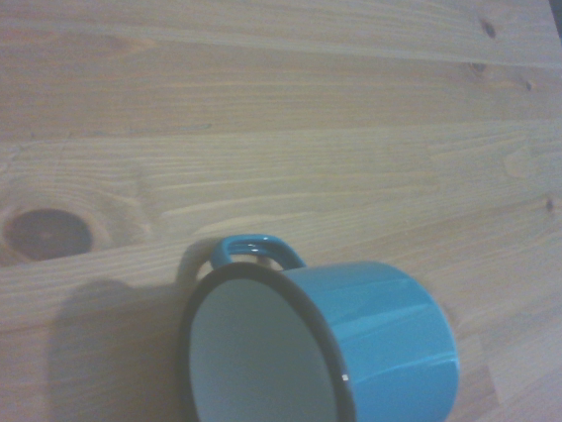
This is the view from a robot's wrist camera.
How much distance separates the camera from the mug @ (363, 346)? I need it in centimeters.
about 19.9 cm

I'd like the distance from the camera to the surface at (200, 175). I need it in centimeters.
about 27.8 cm

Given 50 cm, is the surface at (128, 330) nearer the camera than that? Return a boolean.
true

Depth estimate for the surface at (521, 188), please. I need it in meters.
about 0.457 m

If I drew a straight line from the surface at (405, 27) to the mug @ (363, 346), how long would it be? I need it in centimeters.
about 27.4 cm

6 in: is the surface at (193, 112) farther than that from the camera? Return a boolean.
true

